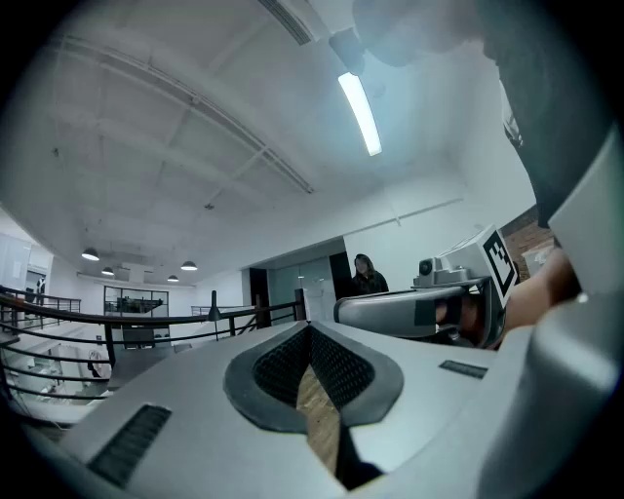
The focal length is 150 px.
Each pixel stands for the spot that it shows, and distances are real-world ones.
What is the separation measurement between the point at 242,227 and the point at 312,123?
3973 millimetres

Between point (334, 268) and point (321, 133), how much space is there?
14.012 ft

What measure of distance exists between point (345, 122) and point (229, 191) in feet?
10.095

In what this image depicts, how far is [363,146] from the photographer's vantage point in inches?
98.55

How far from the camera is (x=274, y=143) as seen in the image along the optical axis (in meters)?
2.180

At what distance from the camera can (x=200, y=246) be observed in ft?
18.529

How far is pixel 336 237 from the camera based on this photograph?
3.201 meters

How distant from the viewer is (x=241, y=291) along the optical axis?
4959 mm

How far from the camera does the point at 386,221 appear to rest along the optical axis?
2708 millimetres

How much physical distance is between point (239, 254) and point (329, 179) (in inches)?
144.82

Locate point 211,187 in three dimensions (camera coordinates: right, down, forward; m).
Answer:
(-2.477, -1.551, 3.069)

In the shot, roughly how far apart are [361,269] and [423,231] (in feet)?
5.240

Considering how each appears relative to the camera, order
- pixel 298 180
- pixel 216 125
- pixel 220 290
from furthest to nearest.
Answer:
pixel 220 290 → pixel 298 180 → pixel 216 125

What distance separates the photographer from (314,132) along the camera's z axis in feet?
7.098

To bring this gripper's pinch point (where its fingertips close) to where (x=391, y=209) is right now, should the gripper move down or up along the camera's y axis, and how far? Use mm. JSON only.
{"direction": "up", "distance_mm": 878}

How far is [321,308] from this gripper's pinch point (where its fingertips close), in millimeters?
5605

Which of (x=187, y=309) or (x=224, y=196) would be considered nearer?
(x=224, y=196)

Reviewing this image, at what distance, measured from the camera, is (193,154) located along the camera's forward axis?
212.0 centimetres

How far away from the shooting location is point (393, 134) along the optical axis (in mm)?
2157

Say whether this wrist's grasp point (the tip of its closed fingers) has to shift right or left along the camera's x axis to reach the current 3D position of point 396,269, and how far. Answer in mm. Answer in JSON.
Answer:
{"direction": "right", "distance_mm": 1574}

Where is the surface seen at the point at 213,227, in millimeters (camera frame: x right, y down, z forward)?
(-3619, -837, 4807)

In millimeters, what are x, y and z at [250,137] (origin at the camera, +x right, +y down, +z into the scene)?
(-990, -1817, 1937)

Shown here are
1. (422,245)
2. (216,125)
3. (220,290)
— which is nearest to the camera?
(216,125)

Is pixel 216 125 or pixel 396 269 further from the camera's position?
pixel 396 269

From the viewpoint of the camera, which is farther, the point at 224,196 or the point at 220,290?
the point at 220,290

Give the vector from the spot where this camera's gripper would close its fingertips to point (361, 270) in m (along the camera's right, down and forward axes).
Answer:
(0.669, 0.223, 1.828)

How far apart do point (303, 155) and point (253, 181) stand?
141.8 cm
